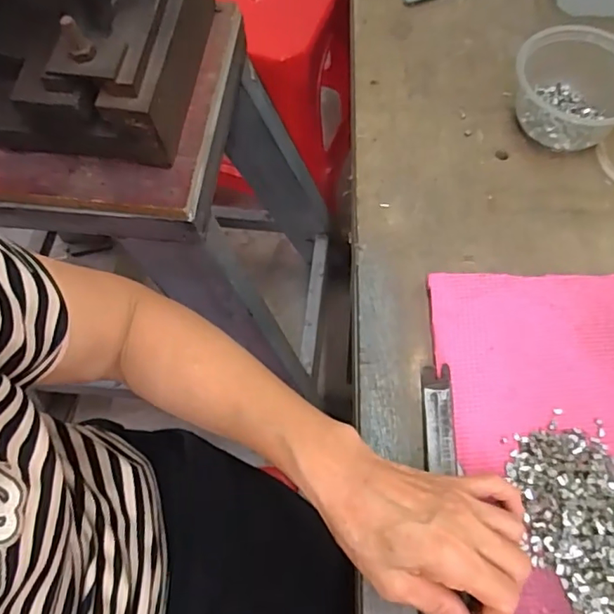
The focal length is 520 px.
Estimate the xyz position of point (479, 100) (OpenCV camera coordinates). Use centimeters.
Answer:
(17.1, -20.3, 50.8)

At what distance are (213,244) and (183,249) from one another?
34 millimetres

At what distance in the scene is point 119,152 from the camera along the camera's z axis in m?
0.53

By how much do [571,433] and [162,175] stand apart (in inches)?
17.13

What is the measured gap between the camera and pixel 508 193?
0.47 m

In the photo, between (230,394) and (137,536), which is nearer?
(230,394)

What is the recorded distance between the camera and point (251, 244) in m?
1.24

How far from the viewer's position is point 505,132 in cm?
49.2

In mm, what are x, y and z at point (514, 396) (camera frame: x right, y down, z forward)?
(155, 67, 380)

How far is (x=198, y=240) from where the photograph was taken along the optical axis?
22.47 inches

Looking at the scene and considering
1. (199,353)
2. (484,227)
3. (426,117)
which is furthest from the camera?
(426,117)

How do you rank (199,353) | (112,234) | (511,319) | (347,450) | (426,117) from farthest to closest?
(112,234) → (426,117) → (511,319) → (199,353) → (347,450)

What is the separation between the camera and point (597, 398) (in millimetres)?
375

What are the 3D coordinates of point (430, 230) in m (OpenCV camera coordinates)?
(0.110, -0.068, 0.455)

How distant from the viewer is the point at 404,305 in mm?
428

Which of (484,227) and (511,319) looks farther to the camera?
(484,227)

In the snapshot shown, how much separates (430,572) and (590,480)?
0.454 ft

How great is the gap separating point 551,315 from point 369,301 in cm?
14.5

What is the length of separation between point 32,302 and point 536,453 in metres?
0.33

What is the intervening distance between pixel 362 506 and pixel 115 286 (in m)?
0.22

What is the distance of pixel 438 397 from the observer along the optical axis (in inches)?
14.91

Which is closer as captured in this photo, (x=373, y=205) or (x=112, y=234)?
(x=373, y=205)

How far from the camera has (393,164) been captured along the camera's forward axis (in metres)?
0.49
